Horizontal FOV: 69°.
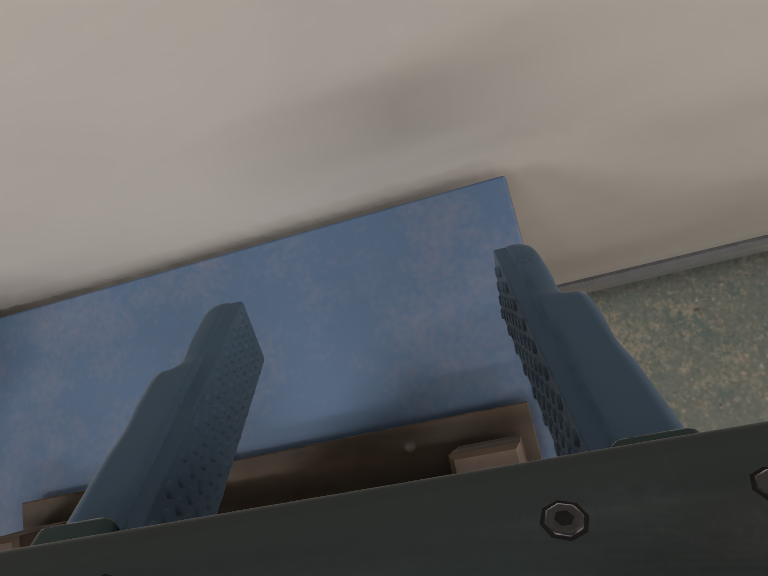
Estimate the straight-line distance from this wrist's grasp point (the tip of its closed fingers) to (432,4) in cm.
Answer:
16.4

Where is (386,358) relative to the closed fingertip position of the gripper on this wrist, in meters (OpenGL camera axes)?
(0.005, -0.047, -0.263)

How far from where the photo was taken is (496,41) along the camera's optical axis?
0.931ft

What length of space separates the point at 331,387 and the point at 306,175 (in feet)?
0.517

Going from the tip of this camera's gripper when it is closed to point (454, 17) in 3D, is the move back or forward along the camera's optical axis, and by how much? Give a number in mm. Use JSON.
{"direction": "forward", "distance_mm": 107}

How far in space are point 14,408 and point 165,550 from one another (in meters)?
0.523

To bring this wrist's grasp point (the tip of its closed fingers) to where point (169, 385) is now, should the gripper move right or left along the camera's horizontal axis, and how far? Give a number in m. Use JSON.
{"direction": "left", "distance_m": 0.043}

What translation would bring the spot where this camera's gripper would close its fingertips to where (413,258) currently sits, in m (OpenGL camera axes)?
(0.025, 0.027, -0.271)

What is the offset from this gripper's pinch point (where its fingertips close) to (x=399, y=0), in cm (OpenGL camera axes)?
(1.0, 13.0, -8.9)

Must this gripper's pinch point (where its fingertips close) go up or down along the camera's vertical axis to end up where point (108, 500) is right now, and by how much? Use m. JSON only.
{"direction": "down", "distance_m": 0.030}

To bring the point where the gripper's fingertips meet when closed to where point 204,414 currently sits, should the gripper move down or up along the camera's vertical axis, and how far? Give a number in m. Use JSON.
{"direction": "down", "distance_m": 0.021}

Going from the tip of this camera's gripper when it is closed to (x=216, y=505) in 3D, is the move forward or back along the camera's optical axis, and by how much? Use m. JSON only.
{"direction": "back", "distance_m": 0.041}

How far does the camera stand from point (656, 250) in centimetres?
90.6

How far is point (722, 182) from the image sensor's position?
607 millimetres

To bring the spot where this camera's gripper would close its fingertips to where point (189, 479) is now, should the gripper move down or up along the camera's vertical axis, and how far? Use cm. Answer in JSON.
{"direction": "down", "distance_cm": 3.0}

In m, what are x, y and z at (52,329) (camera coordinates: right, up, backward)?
(-0.292, -0.037, -0.492)

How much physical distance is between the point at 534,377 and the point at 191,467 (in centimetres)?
6.8

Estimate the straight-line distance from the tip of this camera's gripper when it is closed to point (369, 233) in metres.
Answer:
0.287

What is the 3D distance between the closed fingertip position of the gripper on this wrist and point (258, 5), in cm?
15.1

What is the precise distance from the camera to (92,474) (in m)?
0.457
